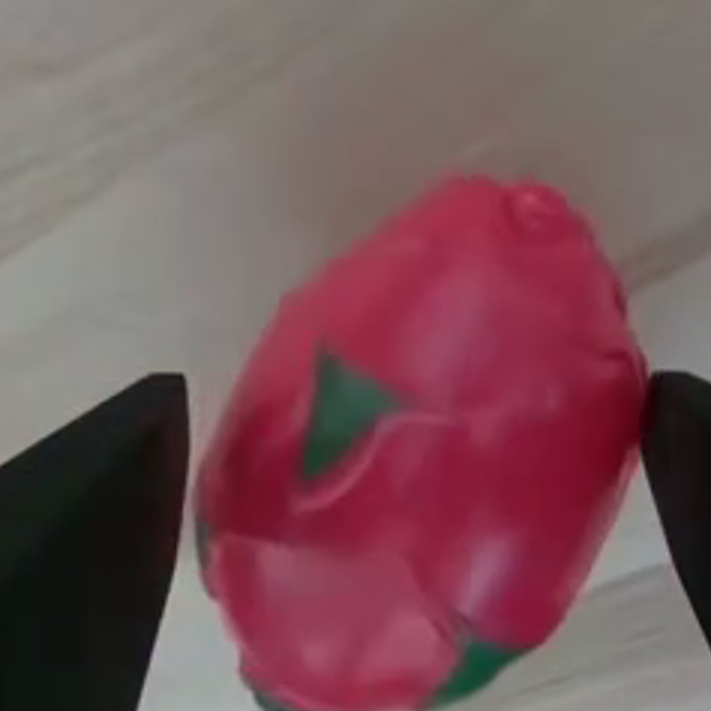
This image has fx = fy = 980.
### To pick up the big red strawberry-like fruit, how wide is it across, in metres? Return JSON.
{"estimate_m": 0.054}

